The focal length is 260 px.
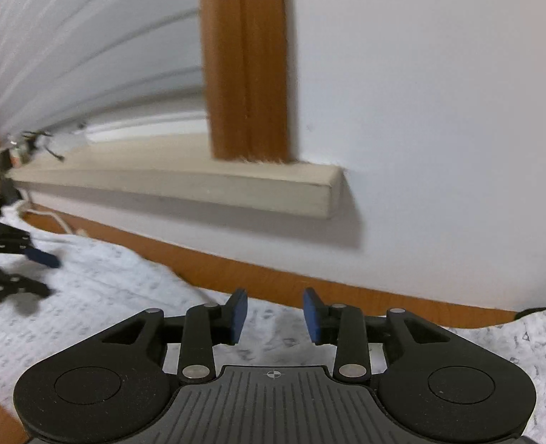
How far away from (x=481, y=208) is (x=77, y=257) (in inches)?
17.61

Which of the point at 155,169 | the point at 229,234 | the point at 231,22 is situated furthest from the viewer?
the point at 229,234

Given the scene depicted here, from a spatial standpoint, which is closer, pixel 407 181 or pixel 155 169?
pixel 407 181

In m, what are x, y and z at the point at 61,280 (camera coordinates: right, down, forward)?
(-0.266, 0.069, 0.252)

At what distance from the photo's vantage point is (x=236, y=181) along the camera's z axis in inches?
7.43

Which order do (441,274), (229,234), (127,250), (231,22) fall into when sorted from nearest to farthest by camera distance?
(231,22) → (441,274) → (229,234) → (127,250)

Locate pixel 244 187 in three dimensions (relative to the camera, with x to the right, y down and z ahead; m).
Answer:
(-0.020, -0.024, 0.187)

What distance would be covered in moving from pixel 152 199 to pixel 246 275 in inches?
5.51

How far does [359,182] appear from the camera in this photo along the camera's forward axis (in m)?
0.185

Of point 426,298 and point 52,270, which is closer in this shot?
point 426,298

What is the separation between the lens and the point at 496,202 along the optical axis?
0.473ft

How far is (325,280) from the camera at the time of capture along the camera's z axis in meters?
0.247

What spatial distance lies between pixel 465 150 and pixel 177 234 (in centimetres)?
29.4

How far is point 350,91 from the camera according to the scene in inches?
6.12

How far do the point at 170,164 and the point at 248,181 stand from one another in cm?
9.8

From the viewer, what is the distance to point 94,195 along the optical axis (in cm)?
34.0

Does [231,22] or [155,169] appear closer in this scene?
[231,22]

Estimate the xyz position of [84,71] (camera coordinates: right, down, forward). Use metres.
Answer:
(-0.332, -0.270, 0.327)

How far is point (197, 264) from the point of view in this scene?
281 millimetres

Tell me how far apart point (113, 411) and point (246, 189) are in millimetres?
161

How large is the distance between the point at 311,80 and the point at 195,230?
19.3 centimetres

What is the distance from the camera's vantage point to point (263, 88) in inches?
6.52

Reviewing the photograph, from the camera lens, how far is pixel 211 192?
0.650 feet
